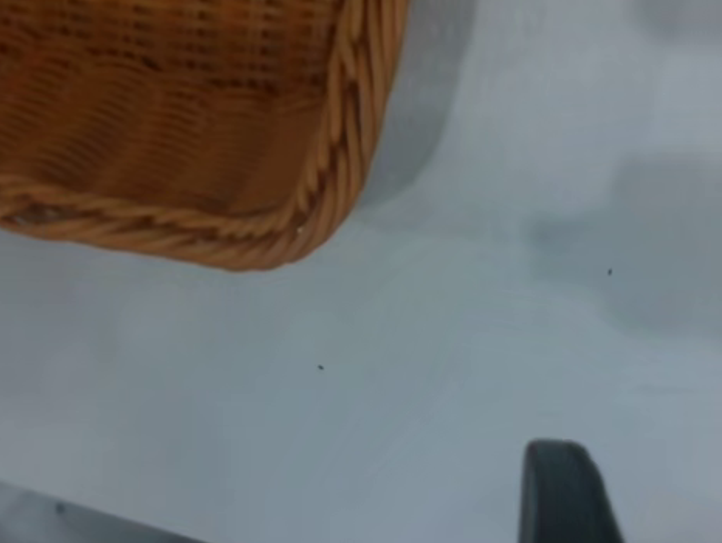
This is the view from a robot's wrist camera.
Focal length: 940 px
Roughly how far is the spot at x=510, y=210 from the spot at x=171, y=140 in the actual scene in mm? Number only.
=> 112
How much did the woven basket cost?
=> I can't tell the basket's price from the photo.
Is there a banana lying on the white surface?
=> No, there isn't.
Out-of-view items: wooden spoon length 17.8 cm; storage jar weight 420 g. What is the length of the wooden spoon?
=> The wooden spoon is listed as 17.8 cm long.
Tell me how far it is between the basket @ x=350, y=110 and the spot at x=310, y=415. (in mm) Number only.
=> 155
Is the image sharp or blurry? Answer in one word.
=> Blurry
